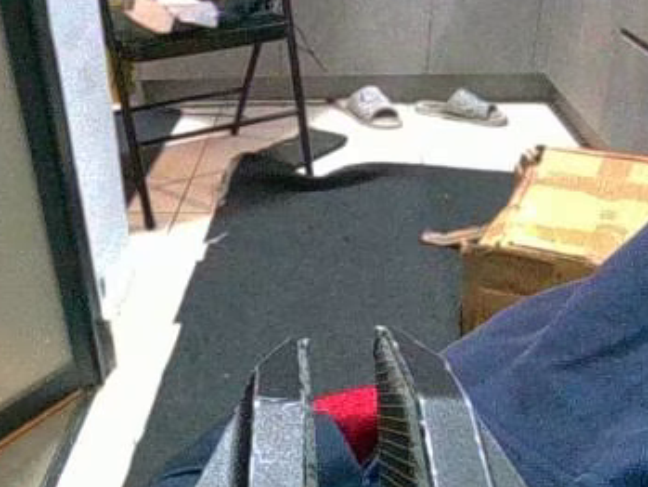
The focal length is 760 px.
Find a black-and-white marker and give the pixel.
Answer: This photo doesn't show any black-and-white marker.
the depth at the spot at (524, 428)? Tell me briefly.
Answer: The camera sees the spot at (524, 428) at a depth of 24.7 centimetres.
